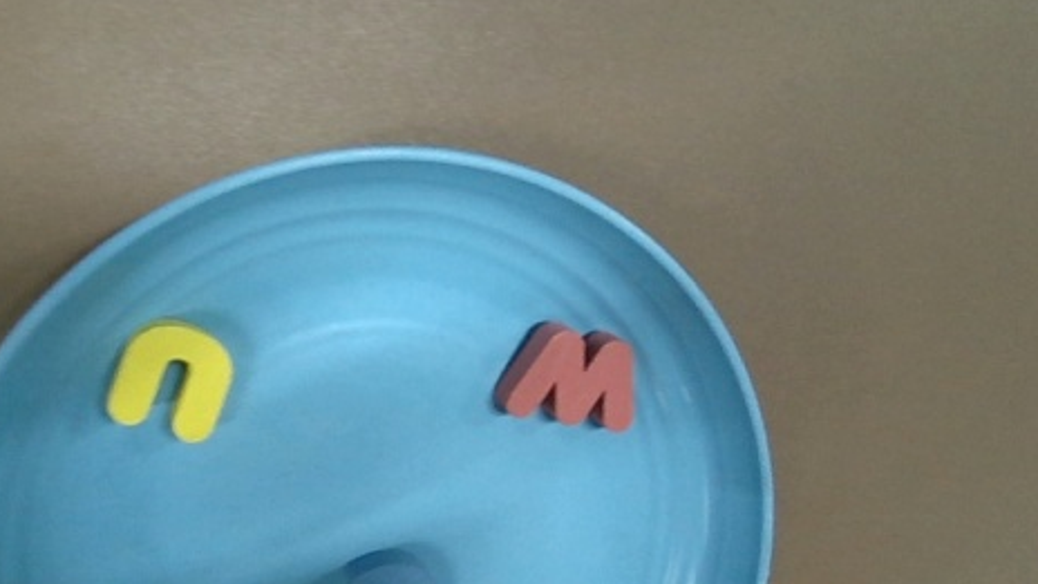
Input: The length of the red letter at 567,370 is what, in centimetres? Roughly is fine. Tell me briefly.
Output: The overall length of the red letter at 567,370 works out to 3 cm.
Input: Tell me how wide the red letter at 567,370 is. (in centimetres) Roughly is fine. Tell me briefly.
Output: For the red letter at 567,370, the width is 2 cm.
